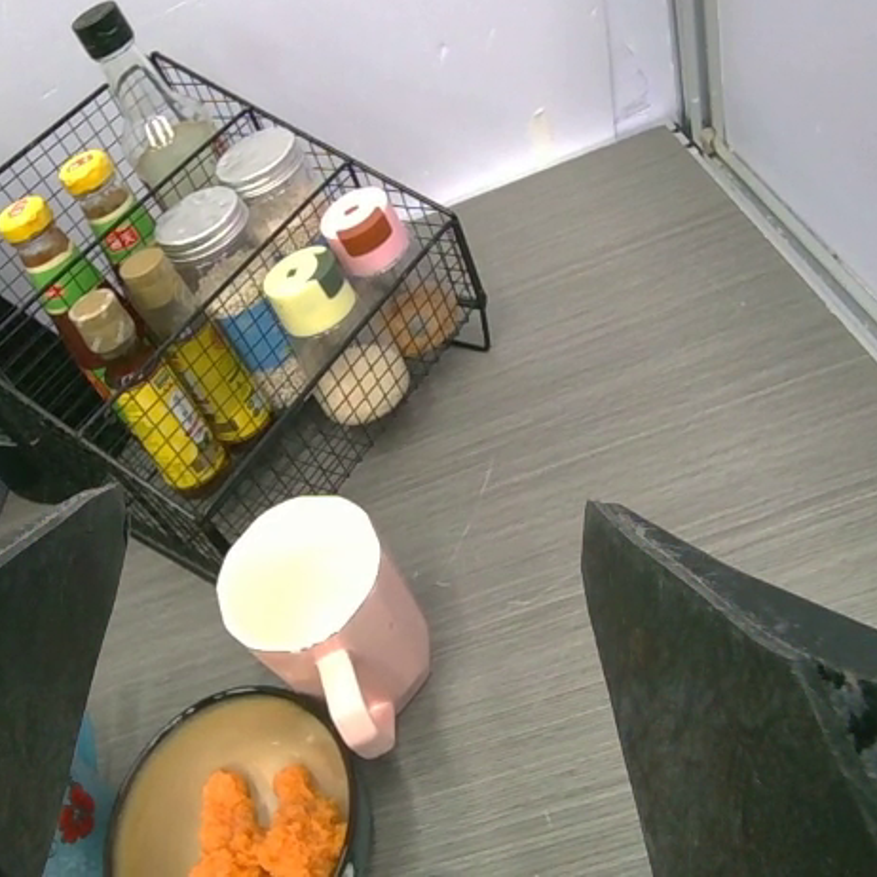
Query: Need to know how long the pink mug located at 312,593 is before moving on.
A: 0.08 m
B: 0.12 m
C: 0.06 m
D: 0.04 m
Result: B
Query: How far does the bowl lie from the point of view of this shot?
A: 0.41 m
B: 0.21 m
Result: A
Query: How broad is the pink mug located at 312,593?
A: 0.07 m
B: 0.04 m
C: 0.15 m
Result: A
